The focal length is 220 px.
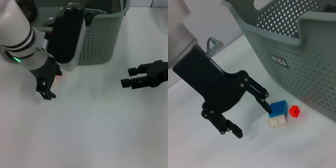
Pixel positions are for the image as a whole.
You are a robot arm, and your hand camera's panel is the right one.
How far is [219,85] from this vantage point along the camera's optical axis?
0.299 metres

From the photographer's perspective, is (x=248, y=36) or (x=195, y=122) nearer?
(x=248, y=36)

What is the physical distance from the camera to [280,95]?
1.441ft

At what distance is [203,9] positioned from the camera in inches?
27.32

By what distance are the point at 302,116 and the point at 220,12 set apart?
0.492 m

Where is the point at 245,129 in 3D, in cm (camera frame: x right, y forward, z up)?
(-1.3, 41.7, -8.9)

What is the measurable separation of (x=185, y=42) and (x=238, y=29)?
52.0 centimetres

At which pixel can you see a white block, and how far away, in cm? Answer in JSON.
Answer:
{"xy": [277, 121], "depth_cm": 38.2}

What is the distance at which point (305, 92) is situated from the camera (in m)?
0.332

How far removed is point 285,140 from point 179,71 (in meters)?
0.197

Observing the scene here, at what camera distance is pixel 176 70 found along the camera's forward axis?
0.280 m

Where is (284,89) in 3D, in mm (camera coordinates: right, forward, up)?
(67, 445, -11)

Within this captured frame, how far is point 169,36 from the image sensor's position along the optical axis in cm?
25.5

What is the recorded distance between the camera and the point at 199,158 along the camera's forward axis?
0.420 meters

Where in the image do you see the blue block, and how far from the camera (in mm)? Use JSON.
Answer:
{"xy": [278, 107], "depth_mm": 401}

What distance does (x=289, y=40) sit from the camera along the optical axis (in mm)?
253

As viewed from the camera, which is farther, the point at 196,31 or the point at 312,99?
the point at 196,31

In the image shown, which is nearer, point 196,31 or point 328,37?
point 328,37

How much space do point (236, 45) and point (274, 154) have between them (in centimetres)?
46.6
